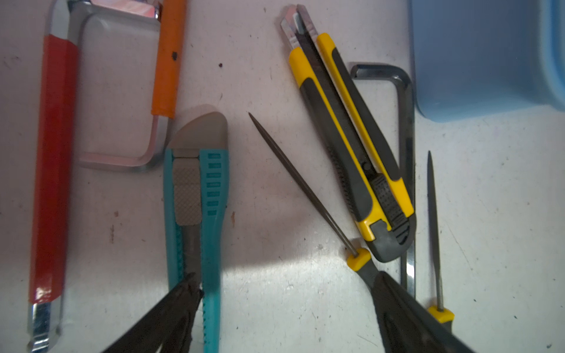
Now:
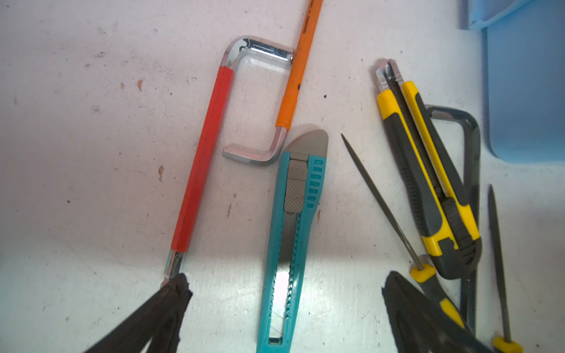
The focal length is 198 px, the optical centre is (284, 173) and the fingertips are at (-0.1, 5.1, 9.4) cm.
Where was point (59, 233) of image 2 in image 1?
out of view
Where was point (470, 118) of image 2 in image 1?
[402, 74]
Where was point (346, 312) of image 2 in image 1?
[280, 316]
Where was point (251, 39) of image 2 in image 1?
out of view
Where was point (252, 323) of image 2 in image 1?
out of view
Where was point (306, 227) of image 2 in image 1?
[213, 239]
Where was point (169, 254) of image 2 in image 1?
[28, 307]
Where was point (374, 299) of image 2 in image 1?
[310, 297]
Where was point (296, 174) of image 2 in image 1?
[185, 177]
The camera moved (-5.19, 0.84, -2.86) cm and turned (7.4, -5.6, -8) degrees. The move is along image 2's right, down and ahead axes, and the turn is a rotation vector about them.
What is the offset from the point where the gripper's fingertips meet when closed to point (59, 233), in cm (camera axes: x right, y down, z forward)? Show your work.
In image 1: out of view, so can't triangulate
Estimated depth ≈ 13.8 cm
Right of the camera ≈ -15.8 cm
Down from the camera ≈ 3.9 cm
From the fingertips = (right, down, depth) − fingertips = (-15.8, 3.9, 13.8) − (-0.1, 5.1, 9.4) = (-15.7, -1.2, 4.4) cm
Between the fingers? no
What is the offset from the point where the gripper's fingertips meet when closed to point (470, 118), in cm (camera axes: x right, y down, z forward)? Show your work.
In image 1: (402, 74)
Lens distortion: small
Without the rotation = (402, 74) rotated by (-7.4, 5.6, 8) degrees = (434, 117)
Disparity in x = 434 − 470 = -36 px
Pixels from centre = 434 − 284 = 150 px
Depth = (focal length × move right − pixels from centre × move ahead) / disparity = (198 × (-5.19) − 150 × (-2.86)) / (-36) = (-1027.62 − (-429)) / (-36) = -598.62 / (-36) = 16.6 cm
Right of the camera ≈ 15.7 cm
Down from the camera ≈ -4.4 cm
From the fingertips = (right, down, depth) − fingertips = (15.7, -4.4, 16.6) − (-0.1, 5.1, 9.4) = (15.8, -9.5, 7.2) cm
Between the fingers? no
